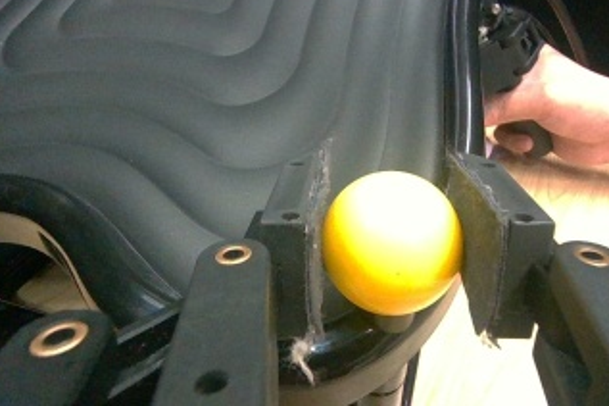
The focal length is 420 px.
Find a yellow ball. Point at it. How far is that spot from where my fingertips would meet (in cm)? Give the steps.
Where the fingertips would meet: pixel (385, 203), depth ≈ 11.4 cm
Yellow ball: pixel (394, 241), depth ≈ 8.9 cm
Forward = object depth - fingertip depth = 8.9 - 11.4 = -2.5 cm
Right of the fingertips ≈ 0.0 cm
Down from the fingertips ≈ 0.6 cm
Distance = √(forward² + right² + down²) = √((-2.5)² + 0.0² + 0.6²) = 2.6 cm
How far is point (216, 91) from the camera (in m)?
0.182
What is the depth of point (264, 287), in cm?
6.5
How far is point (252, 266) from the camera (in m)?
0.070
